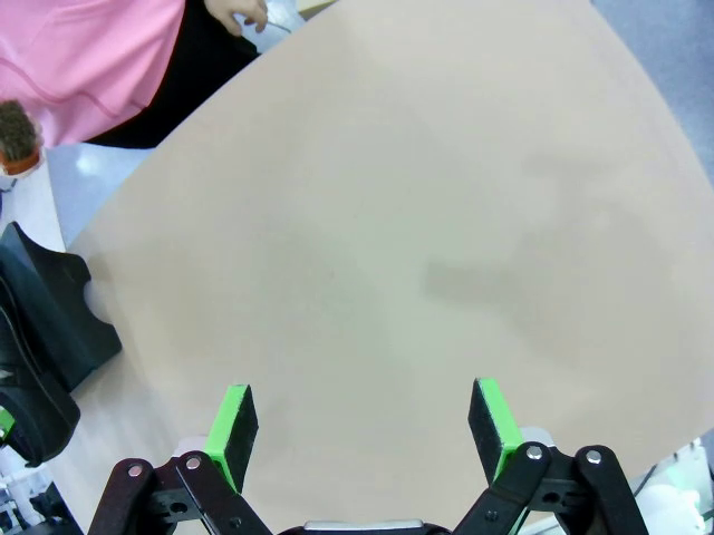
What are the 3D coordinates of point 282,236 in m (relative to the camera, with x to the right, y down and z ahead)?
(-0.077, -0.041, 0.412)

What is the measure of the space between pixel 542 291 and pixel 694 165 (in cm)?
20.5

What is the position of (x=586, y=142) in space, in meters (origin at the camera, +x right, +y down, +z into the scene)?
(0.209, -0.123, 0.315)

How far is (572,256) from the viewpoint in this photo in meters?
0.327

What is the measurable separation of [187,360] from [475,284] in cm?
34.8

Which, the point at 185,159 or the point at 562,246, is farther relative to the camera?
the point at 185,159

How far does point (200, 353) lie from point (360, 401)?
204mm

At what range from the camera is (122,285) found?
0.495 metres

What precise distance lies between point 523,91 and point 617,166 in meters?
0.112

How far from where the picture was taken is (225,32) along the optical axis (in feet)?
1.943

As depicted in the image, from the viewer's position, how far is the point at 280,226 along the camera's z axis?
1.352 ft

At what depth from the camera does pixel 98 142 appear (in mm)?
607

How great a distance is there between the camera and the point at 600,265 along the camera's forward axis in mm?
319

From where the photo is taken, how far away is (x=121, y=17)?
40.6 cm

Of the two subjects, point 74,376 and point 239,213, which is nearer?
point 239,213

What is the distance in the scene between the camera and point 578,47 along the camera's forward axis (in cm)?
30.6

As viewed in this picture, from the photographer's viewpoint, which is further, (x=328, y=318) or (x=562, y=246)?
(x=328, y=318)

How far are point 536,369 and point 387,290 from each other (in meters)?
0.159

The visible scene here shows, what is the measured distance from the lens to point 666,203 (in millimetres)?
293

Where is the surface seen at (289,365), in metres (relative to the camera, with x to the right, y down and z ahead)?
(-0.072, 0.094, 0.419)

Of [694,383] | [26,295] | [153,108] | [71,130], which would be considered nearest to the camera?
[694,383]

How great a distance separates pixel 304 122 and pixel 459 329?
25.9 centimetres

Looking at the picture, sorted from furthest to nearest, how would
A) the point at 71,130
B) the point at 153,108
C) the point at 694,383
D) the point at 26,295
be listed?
1. the point at 153,108
2. the point at 71,130
3. the point at 26,295
4. the point at 694,383
